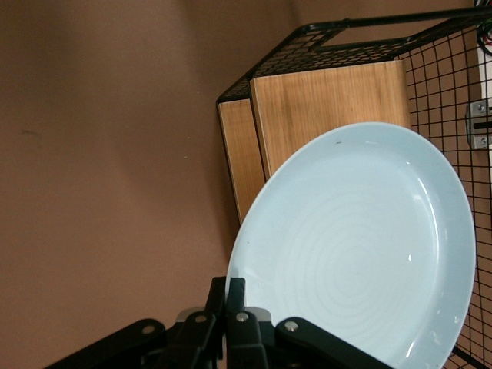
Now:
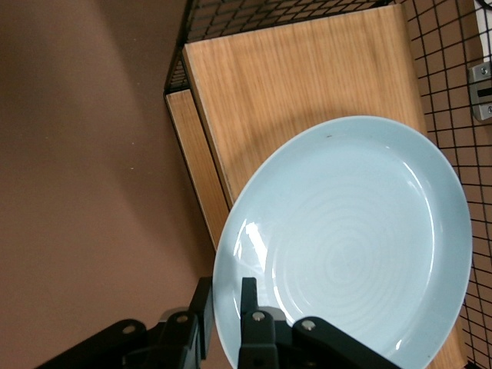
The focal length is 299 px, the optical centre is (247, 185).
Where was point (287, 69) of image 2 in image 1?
[317, 99]
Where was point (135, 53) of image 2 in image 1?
[198, 69]
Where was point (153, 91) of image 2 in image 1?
[208, 99]
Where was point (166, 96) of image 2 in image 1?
[218, 104]
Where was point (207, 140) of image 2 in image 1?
[259, 141]
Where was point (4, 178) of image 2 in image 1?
[93, 154]
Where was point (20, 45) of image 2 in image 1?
[118, 57]
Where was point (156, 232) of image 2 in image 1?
[197, 209]
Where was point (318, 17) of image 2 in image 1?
[343, 65]
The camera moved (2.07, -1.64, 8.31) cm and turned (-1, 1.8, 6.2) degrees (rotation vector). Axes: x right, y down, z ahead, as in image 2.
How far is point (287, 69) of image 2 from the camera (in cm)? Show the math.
Same point in image 1: (317, 99)
Lens distortion: small
With the camera's turn undone = (317, 99) rotated by (1, -1.8, -6.2) degrees = (298, 87)
Parallax in y = 87 − 69 = 18 px
Pixels from centre = 87 − 185 = -98 px
Depth = (focal length × move down − pixels from centre × move ahead) ÷ parallax = (299 × (-1.64) − (-98) × 8.31) ÷ 18 = (-490.36 − (-814.38)) ÷ 18 = 324.02 ÷ 18 = 18.0 cm
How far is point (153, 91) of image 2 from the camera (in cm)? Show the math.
Same point in image 1: (208, 99)
Lens distortion: small
With the camera's turn undone = (208, 99) rotated by (1, -1.8, -6.2) degrees = (189, 98)
Parallax in x = 189 − 153 = 36 px
Pixels from centre = 189 − 247 = -58 px
Depth = (focal length × move right − pixels from centre × move ahead) ÷ parallax = (299 × 2.07 − (-58) × 8.31) ÷ 36 = (618.93 − (-481.98)) ÷ 36 = 1100.91 ÷ 36 = 30.6 cm
